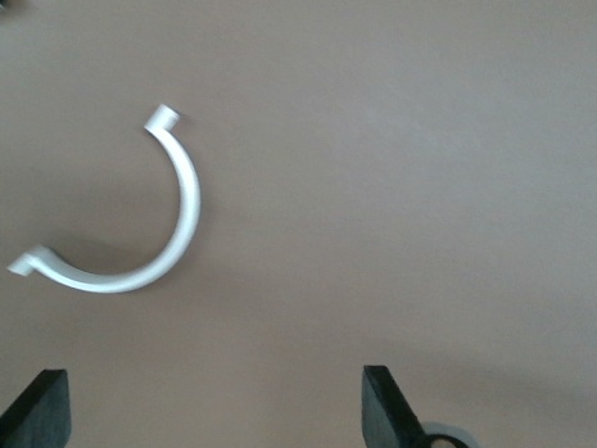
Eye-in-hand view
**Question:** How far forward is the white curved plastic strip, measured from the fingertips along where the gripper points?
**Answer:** 26.4 cm

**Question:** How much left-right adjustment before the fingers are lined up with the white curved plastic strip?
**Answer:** left: 17.0 cm

